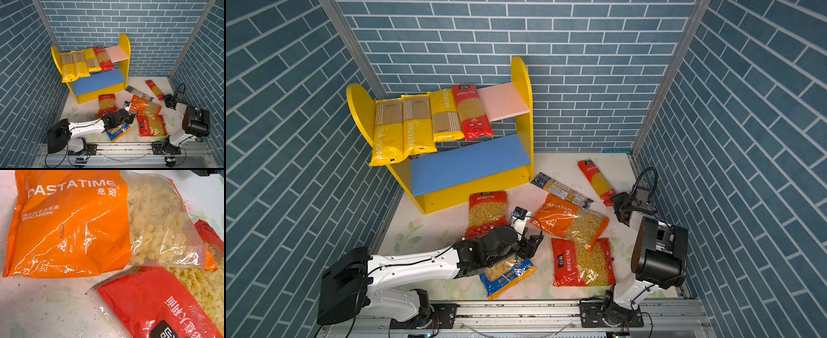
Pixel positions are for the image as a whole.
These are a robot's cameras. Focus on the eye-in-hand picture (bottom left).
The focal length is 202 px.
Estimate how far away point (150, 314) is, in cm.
23.9
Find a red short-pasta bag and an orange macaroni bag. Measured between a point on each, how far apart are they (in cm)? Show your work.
Red short-pasta bag: pixel (189, 315), depth ≈ 24.0 cm
Orange macaroni bag: pixel (67, 221), depth ≈ 25.0 cm
Offset across the image ≈ 18.0 cm
Depth offset = 25.0 - 24.0 = 1.0 cm
Straight-line distance = √(offset across the image² + depth offset²) = √(18.0² + 1.0²) = 18.0 cm
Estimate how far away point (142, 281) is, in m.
0.259
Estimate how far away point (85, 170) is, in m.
0.311
